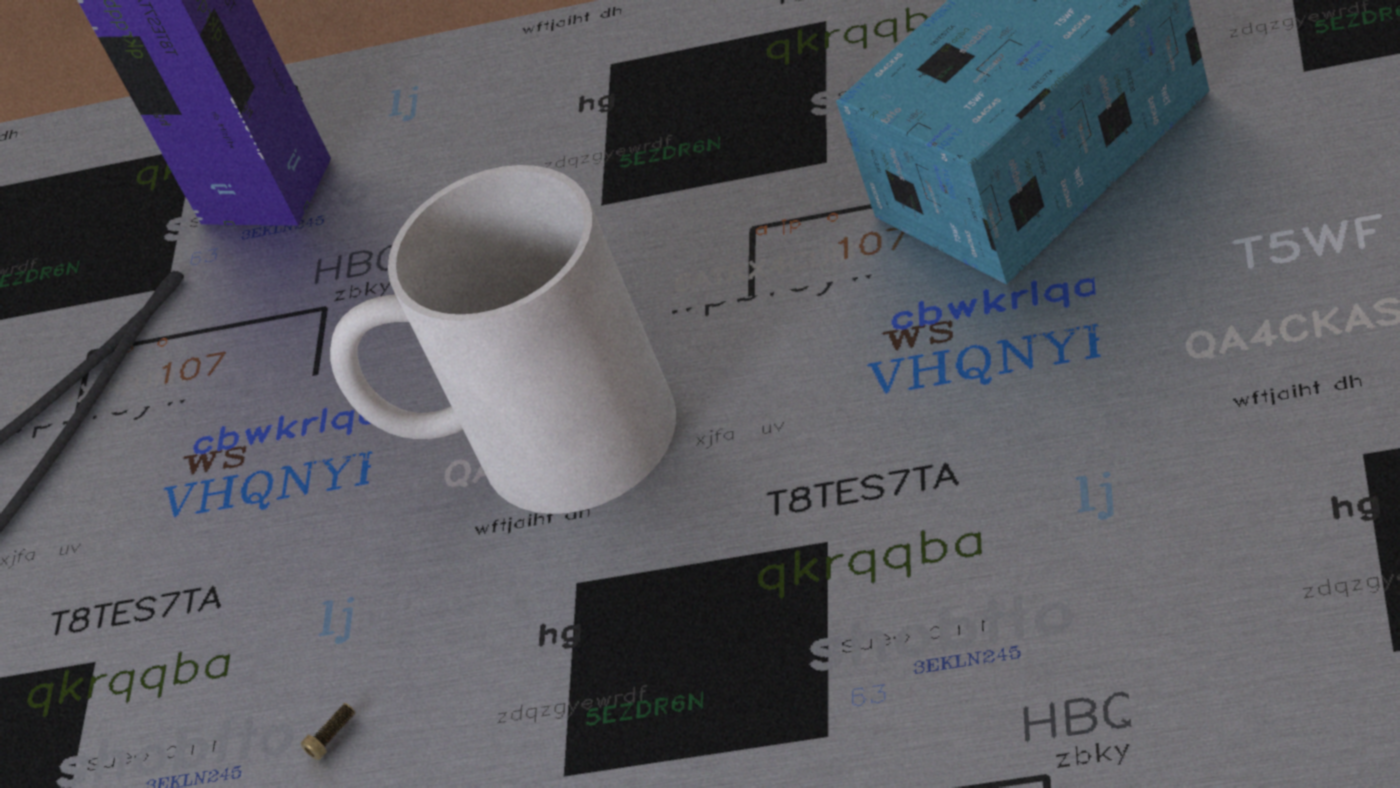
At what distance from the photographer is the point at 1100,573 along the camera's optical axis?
43.35 inches

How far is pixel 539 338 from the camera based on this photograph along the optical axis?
1127 millimetres

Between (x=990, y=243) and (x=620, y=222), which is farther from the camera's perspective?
(x=620, y=222)

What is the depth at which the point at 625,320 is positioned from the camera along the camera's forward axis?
3.803 feet

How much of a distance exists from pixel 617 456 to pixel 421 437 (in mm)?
78

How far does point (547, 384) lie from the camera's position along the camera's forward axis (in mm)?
1142

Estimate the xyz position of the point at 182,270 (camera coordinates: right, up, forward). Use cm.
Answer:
(-21.7, 5.2, 134.6)

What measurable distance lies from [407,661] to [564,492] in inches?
3.33

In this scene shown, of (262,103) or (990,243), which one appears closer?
(990,243)

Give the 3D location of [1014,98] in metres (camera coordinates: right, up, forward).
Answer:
(0.115, 0.108, 1.178)

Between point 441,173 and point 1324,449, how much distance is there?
0.41m

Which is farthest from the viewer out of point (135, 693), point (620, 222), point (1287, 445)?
point (620, 222)

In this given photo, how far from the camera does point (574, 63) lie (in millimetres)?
1365

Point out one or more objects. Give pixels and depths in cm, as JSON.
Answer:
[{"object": "bolt", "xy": [327, 732], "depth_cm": 114.2}, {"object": "box", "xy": [1017, 118], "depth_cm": 117.0}]

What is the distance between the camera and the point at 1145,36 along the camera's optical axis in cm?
120.2

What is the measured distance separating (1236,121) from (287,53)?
1735 mm

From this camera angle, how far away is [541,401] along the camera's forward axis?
3.763 feet

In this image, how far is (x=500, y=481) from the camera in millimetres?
1193
